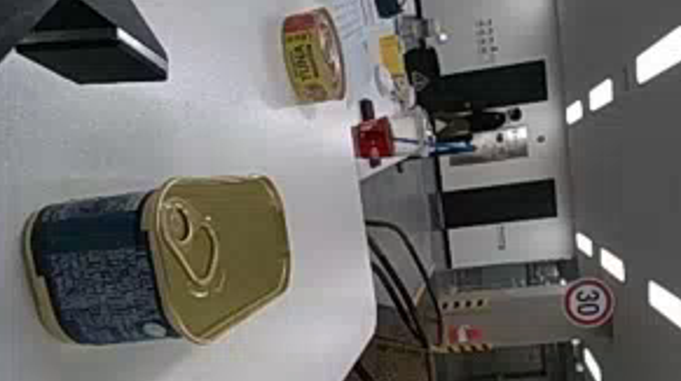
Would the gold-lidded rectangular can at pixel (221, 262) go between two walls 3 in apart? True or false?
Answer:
True
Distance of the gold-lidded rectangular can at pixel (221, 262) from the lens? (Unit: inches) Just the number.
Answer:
7.6
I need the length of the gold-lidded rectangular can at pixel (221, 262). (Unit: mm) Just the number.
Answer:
109
